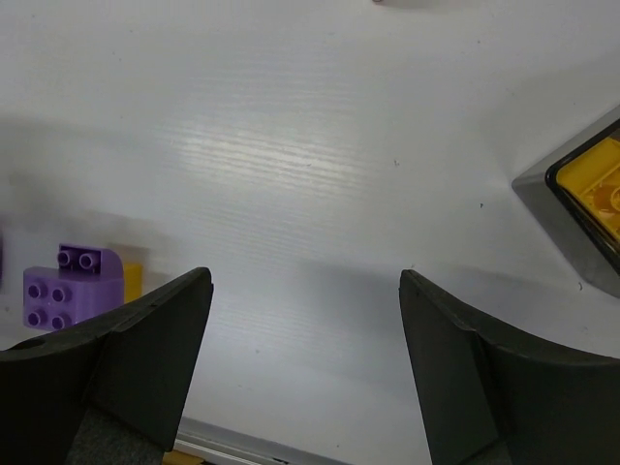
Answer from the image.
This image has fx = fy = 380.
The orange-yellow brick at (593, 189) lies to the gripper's right.
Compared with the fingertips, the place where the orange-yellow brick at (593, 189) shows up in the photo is higher.
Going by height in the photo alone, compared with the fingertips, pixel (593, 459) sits lower.
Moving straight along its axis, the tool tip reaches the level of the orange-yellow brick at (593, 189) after 5.5 cm.
